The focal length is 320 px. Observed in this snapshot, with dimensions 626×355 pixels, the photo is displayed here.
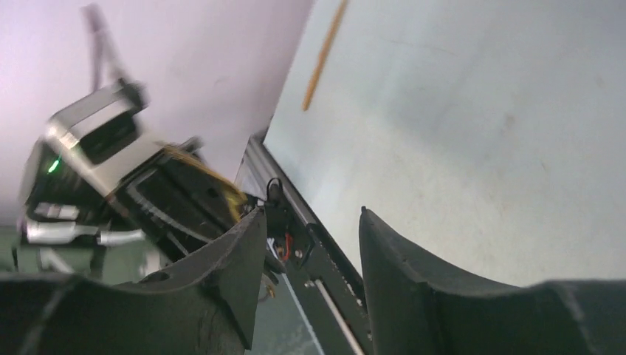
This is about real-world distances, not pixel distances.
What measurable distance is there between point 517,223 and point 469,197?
5.4cm

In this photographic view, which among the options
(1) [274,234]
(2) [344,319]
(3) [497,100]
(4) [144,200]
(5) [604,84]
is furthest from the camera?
(1) [274,234]

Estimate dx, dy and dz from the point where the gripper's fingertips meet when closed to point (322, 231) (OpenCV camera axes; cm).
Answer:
(1.4, 7.5, 39.7)

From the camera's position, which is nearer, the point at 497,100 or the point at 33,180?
the point at 33,180

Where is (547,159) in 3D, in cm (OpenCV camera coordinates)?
(20.7, -1.6, 28.1)

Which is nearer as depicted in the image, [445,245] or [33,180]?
[33,180]

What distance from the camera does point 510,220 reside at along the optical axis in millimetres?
300

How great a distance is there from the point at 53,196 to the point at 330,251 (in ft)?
1.21

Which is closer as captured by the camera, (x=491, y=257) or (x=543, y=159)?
(x=543, y=159)

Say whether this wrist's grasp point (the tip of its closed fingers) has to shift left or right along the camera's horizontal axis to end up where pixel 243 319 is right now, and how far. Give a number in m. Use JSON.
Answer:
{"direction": "left", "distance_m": 0.022}

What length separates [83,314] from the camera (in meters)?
0.04

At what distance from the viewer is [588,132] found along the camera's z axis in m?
0.26

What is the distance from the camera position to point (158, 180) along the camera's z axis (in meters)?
0.23

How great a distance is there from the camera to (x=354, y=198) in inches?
19.04

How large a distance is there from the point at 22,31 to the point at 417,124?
682mm

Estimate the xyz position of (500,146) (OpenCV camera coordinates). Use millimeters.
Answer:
(184, -32, 316)

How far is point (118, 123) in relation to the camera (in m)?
0.21

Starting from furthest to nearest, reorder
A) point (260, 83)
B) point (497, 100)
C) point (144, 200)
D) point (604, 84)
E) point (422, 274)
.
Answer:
point (260, 83), point (497, 100), point (604, 84), point (144, 200), point (422, 274)

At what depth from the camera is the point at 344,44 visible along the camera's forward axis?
0.56 meters

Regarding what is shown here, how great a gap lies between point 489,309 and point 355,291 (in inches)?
17.24

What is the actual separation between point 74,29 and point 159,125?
22.9cm

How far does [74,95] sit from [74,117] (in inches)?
22.26

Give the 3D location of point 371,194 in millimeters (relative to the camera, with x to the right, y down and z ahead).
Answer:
(80, 25, 455)

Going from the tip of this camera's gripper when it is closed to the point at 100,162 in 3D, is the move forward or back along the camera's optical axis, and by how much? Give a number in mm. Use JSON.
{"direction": "forward", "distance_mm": 71}

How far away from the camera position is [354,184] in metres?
0.49

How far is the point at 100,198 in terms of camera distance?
0.27 m

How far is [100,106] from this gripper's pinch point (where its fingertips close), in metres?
0.16
